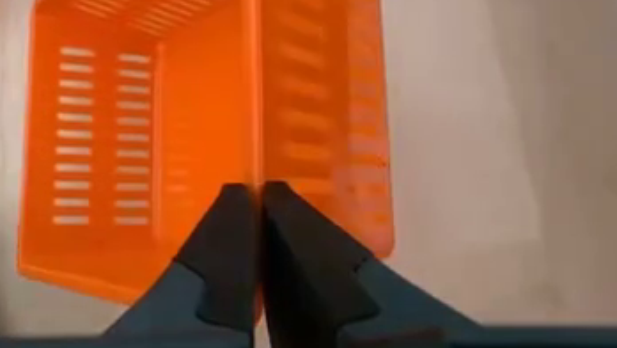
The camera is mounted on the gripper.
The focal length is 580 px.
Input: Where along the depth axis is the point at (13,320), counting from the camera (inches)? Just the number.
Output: 10.1
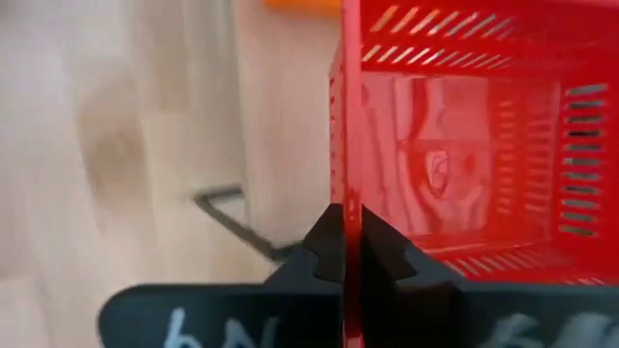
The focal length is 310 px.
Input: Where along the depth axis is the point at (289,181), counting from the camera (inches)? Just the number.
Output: 15.4
